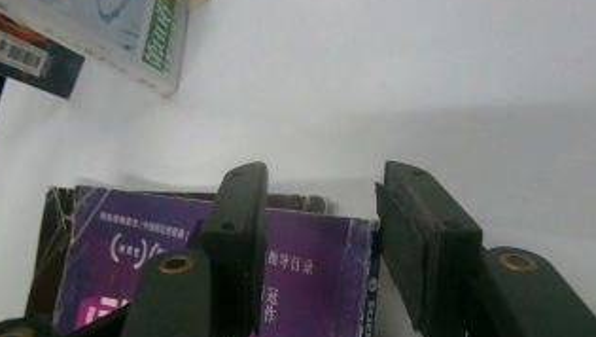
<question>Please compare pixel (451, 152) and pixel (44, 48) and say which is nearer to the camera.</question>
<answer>Pixel (451, 152).</answer>
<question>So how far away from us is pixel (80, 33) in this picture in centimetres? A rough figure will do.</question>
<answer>About 18 cm.</answer>
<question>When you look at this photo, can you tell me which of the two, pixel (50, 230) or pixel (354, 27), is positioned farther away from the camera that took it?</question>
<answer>Pixel (50, 230).</answer>
